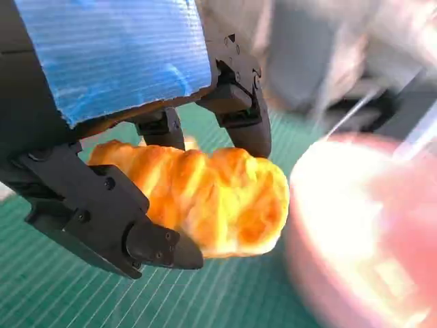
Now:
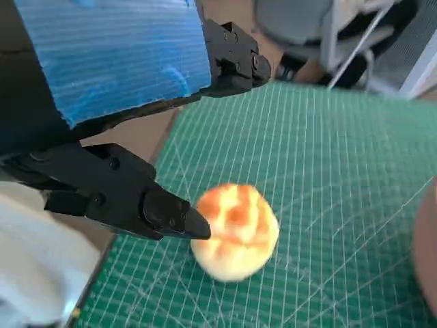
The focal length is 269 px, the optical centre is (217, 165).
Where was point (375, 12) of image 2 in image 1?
[359, 98]
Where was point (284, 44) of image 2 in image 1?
[282, 102]
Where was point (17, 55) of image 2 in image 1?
on the gripper
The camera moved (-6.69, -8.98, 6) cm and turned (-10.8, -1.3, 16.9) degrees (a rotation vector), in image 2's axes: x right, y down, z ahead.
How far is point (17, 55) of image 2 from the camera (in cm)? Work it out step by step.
In image 1: it moves with the camera, so can't triangulate
Depth ≈ 4.8 cm
